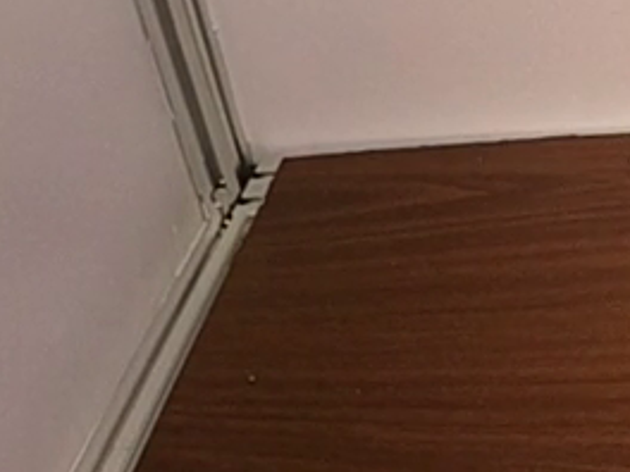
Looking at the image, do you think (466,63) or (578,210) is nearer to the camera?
(578,210)

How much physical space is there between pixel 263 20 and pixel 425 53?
3.89 inches

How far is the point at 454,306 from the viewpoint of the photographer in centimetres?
33.2

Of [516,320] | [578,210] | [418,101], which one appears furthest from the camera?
[418,101]

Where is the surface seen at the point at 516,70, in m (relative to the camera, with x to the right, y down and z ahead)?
(0.116, -0.095, 0.445)

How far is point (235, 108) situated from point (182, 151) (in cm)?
5.4

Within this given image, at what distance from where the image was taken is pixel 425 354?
1.026 ft

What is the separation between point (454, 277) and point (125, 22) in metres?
0.22

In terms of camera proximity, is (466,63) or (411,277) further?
(466,63)

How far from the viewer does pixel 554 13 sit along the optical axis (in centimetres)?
42.1

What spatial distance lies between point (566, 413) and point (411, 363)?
0.217ft

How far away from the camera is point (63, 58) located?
36.2 cm

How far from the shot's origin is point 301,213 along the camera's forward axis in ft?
1.39

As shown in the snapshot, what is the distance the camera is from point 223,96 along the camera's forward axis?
1.631 ft

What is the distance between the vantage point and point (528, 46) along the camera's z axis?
1.428 ft

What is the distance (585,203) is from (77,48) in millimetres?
259

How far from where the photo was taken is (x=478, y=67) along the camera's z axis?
45.1cm

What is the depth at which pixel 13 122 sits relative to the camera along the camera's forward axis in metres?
0.33

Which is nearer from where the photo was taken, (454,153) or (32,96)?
(32,96)

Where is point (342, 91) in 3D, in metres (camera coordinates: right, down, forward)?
(0.016, -0.087, 0.481)

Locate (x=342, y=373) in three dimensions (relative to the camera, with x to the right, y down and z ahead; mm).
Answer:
(11, 54, 314)

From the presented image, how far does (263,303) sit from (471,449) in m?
0.13

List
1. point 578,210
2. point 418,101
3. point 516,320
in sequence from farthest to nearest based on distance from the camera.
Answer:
point 418,101 > point 578,210 > point 516,320
